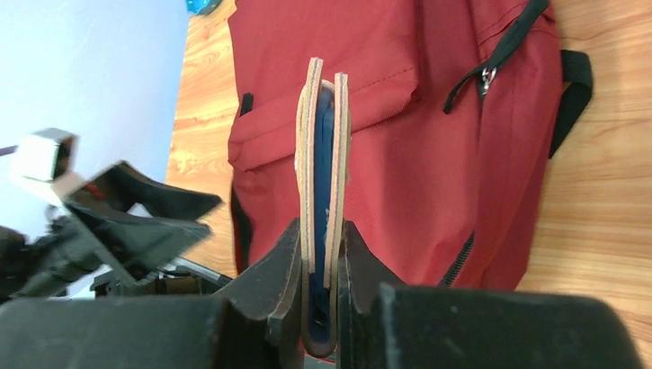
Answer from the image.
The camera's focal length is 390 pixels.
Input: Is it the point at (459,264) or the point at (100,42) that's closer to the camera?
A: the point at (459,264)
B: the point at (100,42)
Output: A
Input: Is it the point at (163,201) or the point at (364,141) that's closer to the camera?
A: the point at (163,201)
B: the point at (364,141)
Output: B
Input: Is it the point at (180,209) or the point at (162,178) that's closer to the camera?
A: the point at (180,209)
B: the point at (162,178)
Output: A
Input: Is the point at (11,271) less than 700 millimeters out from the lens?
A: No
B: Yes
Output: B
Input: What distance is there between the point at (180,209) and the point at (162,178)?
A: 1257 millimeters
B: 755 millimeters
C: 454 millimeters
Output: C
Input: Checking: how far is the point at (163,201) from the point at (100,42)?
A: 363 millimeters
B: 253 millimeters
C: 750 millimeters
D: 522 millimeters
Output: D
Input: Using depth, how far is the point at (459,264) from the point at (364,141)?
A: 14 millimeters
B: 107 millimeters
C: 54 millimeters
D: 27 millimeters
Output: B
